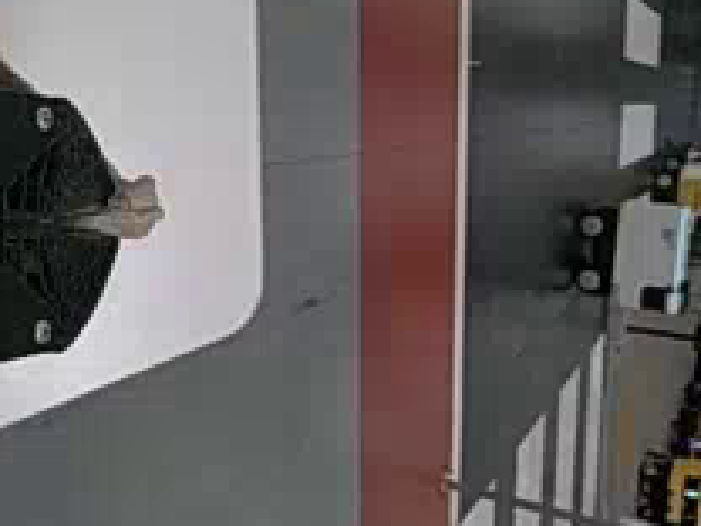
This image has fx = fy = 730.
Query: How long would a straight line from the point at (460, 466) to the point at (490, 116) be?
(A) 331 cm (B) 162 cm
Result: (B) 162 cm
Query: What is the direct line distance between the point at (294, 318) and the point at (527, 8)?
(A) 481 cm (B) 241 cm
Result: (B) 241 cm
Query: Depth of the point at (355, 38) from the viewer?
(A) 478 cm (B) 218 cm
Result: (B) 218 cm
Query: For this image, determine the depth of the point at (480, 214).
(A) 152 cm (B) 731 cm (C) 334 cm
Result: (C) 334 cm
Query: What's the depth of the point at (294, 318) in this frame?
(A) 206 cm (B) 828 cm (C) 1660 cm (D) 413 cm
Result: (A) 206 cm
